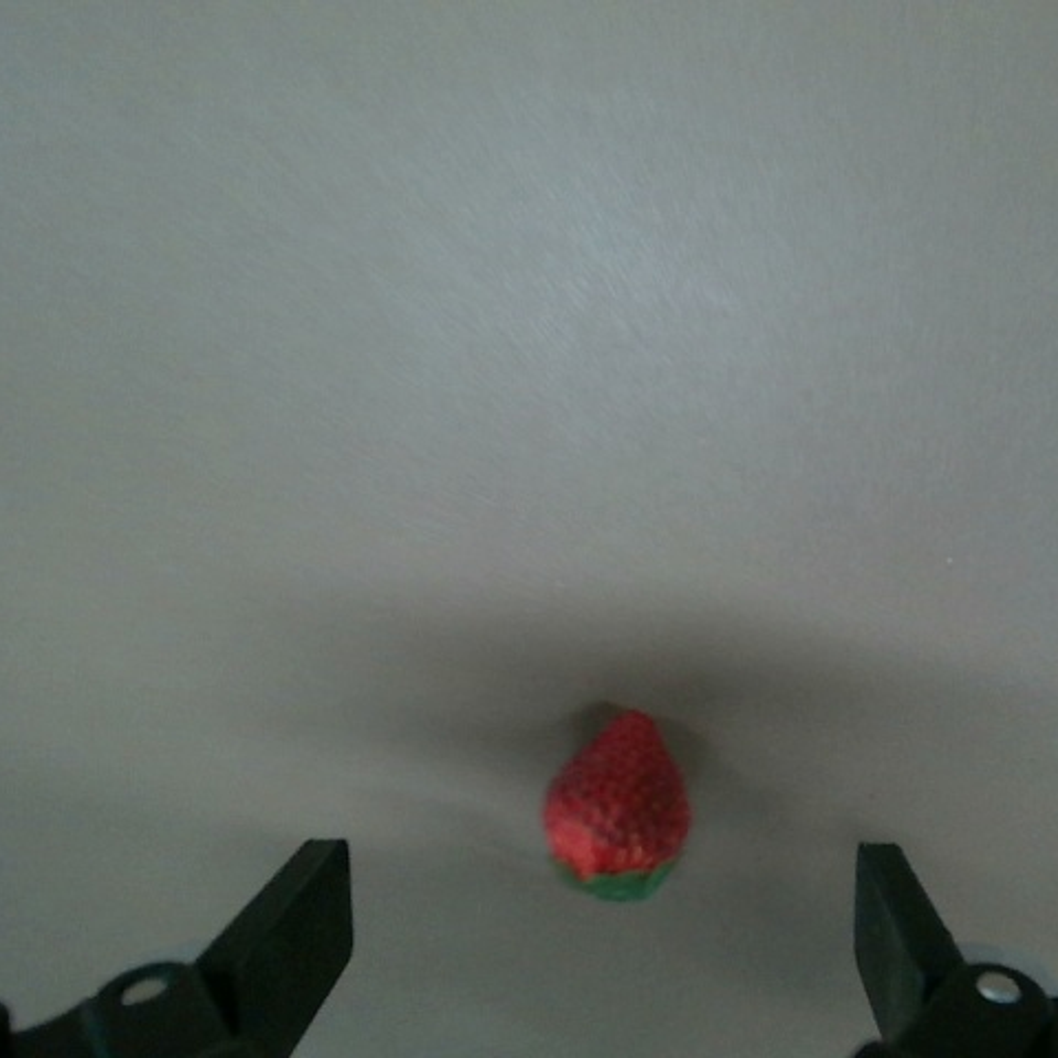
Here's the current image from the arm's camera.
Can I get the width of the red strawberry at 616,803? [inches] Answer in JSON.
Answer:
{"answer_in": 1.3}
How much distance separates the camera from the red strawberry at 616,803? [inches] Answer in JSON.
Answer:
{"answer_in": 6.9}
